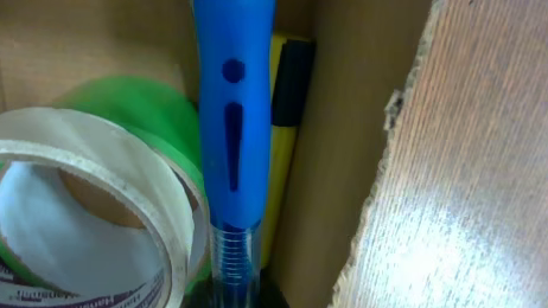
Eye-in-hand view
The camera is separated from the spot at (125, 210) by 0.188 m.
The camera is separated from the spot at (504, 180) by 0.204 m.
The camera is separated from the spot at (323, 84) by 0.130 m.
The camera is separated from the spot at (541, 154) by 0.198 m.
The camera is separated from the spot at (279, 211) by 0.171 m.
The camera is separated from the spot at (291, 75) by 0.142 m.
